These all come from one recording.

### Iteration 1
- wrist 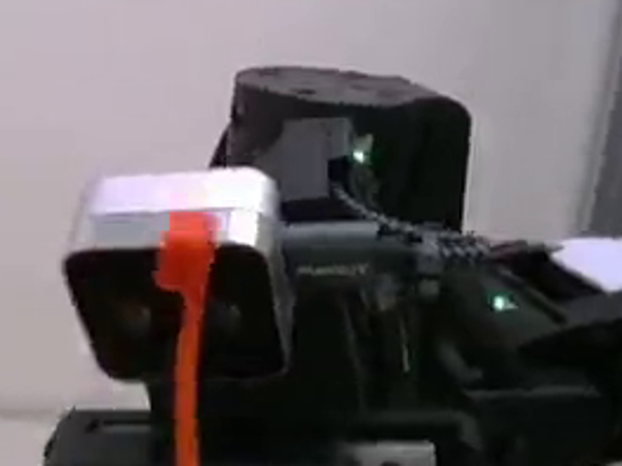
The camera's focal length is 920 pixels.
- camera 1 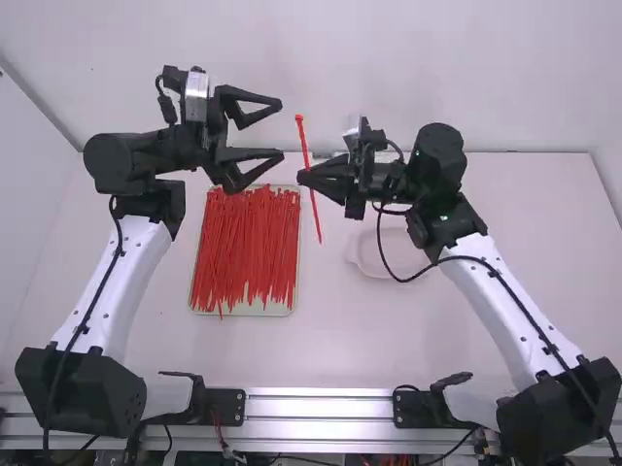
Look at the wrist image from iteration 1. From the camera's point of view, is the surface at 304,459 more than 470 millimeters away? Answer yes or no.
No.

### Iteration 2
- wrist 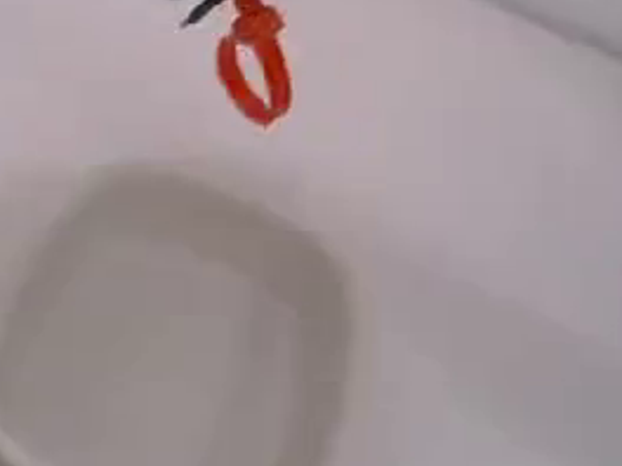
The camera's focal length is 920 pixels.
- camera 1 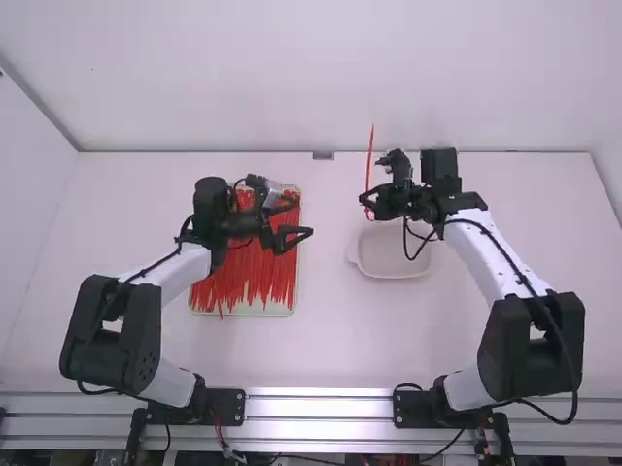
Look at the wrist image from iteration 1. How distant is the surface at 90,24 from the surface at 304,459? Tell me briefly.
Best guess: 779 millimeters.
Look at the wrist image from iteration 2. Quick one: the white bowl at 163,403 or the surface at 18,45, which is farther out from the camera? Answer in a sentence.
The surface at 18,45 is the farther one.
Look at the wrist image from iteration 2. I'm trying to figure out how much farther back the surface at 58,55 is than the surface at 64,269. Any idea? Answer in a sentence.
Depth difference is 153 millimeters.
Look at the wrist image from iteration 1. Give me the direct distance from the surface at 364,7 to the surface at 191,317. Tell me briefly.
Just about 774 millimeters.
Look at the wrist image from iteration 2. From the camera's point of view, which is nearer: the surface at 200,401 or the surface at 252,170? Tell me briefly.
The surface at 200,401, I think.
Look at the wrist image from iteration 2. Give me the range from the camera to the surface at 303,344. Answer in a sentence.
It's about 438 millimeters away.
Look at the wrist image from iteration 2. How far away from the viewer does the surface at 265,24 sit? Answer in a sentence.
I'd say 221 millimeters.
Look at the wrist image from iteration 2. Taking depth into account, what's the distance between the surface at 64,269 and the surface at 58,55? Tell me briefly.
205 millimeters
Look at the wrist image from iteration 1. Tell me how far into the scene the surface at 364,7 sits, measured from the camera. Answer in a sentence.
The camera is 908 millimeters from the surface at 364,7.
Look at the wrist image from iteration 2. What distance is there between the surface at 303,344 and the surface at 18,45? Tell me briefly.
About 263 millimeters, straight-line.
